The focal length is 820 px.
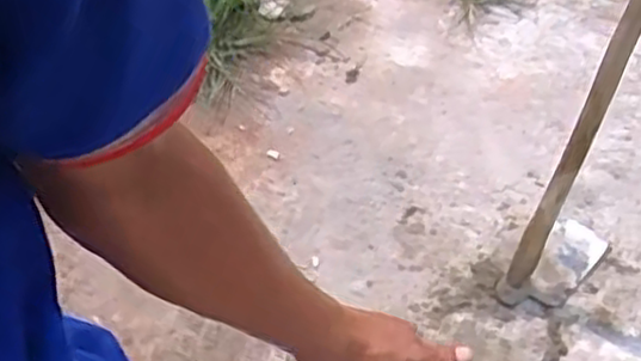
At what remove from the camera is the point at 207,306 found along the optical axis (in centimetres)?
50.8

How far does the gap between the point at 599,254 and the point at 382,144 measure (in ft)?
1.786

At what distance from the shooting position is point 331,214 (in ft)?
5.745

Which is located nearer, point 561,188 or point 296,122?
point 561,188

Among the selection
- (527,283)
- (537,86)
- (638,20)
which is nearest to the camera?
(638,20)

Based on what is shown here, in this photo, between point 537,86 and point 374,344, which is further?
point 537,86

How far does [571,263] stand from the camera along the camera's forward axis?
1.689 m

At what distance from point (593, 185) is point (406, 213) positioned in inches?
17.10

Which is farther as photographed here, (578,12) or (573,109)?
(578,12)

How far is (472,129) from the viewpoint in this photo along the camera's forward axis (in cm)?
194.7

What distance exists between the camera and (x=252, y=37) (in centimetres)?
205.2

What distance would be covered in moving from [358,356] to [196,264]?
181mm

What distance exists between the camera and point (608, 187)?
1.837 m

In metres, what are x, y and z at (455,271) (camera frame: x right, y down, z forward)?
(0.282, 0.191, 1.692)

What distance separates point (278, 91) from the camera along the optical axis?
1963mm

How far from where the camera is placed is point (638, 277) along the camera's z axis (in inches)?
66.78

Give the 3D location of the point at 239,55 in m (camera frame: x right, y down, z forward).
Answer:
(-0.198, -0.305, 2.003)

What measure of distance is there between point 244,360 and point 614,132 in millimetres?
1028

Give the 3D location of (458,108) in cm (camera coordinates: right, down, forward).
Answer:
(33.5, -17.4, 196.9)

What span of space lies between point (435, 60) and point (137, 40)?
1798 mm

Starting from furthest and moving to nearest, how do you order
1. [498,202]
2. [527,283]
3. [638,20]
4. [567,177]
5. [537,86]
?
[537,86] > [498,202] > [527,283] > [567,177] > [638,20]

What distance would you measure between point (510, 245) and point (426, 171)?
267 mm

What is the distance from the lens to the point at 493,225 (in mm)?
1773
